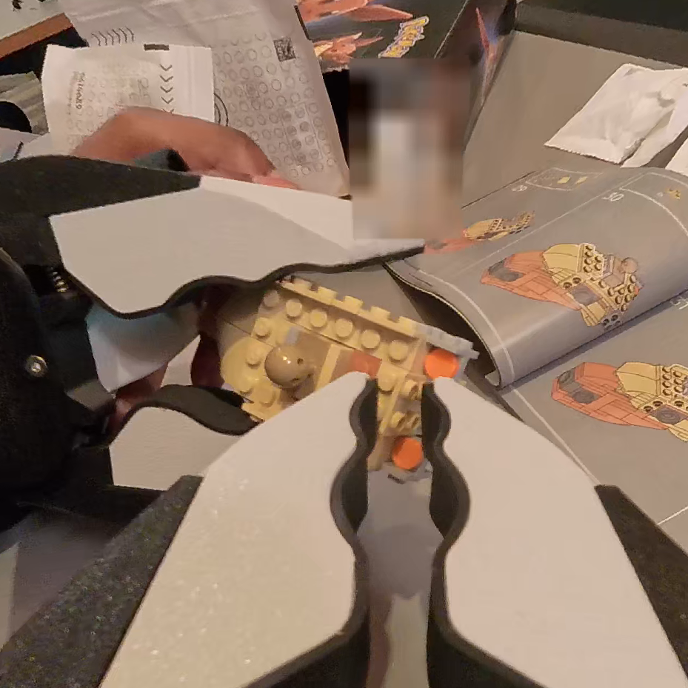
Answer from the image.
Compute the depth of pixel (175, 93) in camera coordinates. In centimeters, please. Around 40.4 cm
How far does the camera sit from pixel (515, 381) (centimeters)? Around 26.8 cm
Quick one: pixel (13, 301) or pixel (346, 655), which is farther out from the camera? Pixel (13, 301)
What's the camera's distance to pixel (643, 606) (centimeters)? Around 6.8 cm
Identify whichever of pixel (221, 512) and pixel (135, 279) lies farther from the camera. Pixel (135, 279)
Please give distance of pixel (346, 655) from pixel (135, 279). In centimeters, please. Around 12.0 cm
